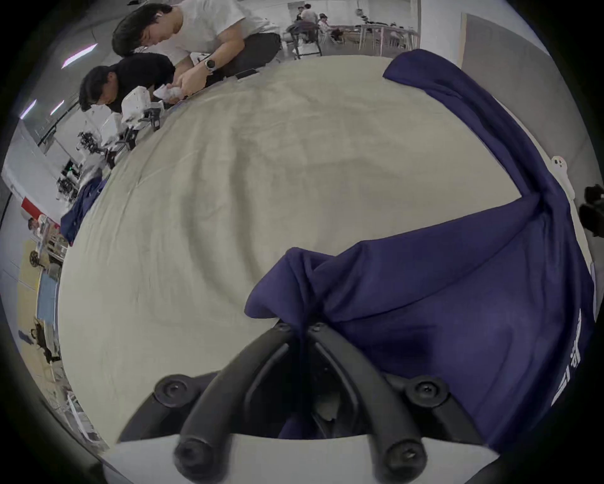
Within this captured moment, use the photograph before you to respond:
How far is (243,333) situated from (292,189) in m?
0.115

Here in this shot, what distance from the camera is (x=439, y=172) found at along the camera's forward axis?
0.131 m

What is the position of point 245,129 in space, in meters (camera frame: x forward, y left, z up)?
(0.202, 0.077, 0.153)

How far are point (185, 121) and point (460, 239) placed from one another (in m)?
0.505

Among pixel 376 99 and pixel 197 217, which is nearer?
pixel 197 217

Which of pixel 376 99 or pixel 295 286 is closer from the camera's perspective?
pixel 295 286

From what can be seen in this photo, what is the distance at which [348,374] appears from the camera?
6.5 centimetres

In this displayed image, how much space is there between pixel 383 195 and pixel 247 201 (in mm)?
112

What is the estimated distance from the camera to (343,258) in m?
0.110

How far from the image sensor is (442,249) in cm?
9.8

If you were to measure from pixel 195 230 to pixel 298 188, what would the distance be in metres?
0.100

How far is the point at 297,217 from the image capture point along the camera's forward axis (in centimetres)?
13.3

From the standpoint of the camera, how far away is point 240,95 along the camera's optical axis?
0.925ft

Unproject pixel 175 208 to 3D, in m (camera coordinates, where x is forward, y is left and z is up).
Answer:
(0.164, 0.139, 0.038)

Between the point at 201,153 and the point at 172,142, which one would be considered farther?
the point at 172,142

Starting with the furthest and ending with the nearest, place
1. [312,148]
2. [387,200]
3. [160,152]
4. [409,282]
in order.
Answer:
[160,152] > [312,148] > [387,200] > [409,282]

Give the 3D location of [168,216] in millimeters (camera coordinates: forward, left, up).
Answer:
(161, 149, 29)

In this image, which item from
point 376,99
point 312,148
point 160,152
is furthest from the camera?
point 160,152

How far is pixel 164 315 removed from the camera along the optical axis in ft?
0.386

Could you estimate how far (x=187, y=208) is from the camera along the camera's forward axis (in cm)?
15.9

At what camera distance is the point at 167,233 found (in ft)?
0.497

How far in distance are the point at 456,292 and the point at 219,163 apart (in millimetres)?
253

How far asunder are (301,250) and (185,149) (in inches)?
10.04
